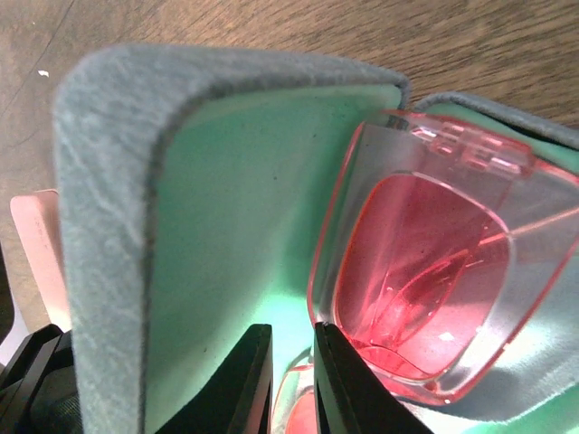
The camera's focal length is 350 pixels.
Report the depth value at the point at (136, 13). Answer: Looks like 0.152 m.
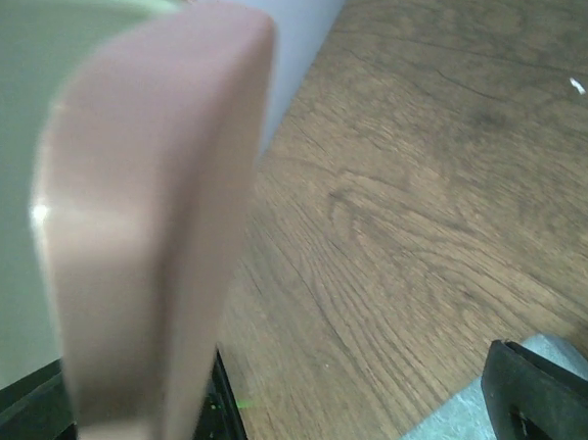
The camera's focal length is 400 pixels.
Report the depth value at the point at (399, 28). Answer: Looks like 0.451 m.
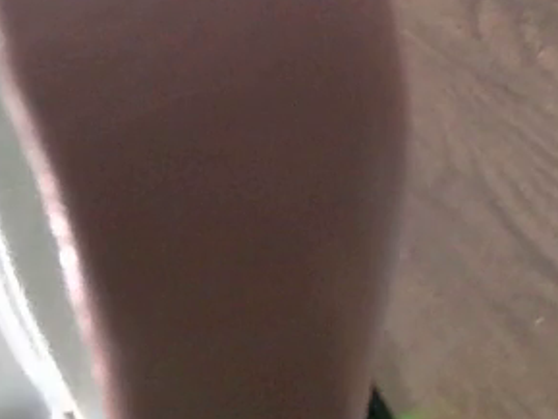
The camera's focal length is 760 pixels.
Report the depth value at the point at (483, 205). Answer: Looks like 0.423 m.
